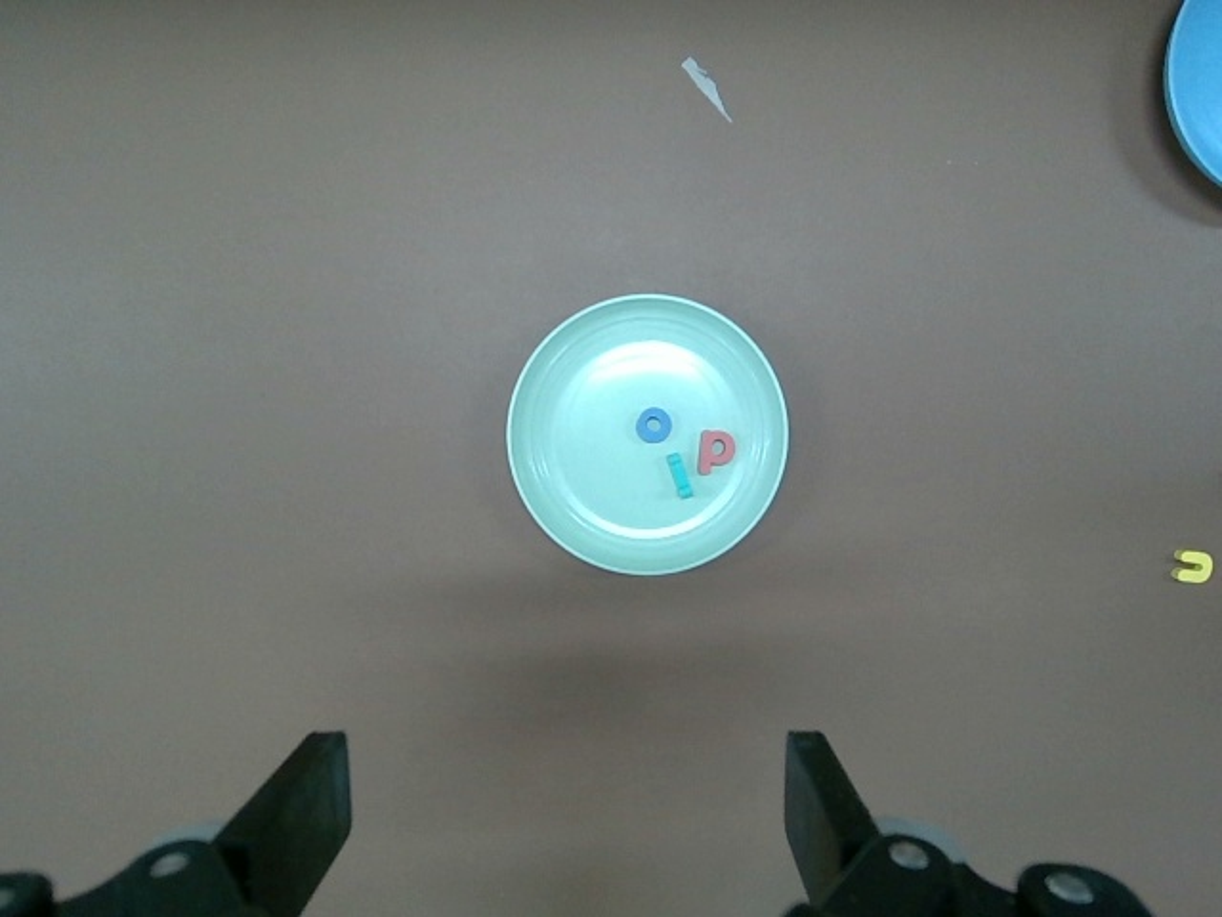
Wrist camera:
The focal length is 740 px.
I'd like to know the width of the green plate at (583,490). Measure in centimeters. 19.8 cm
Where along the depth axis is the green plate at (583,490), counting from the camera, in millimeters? 541 mm
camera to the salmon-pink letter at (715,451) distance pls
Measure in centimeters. 53.9 cm
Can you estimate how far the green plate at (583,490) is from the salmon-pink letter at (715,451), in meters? 0.100 m
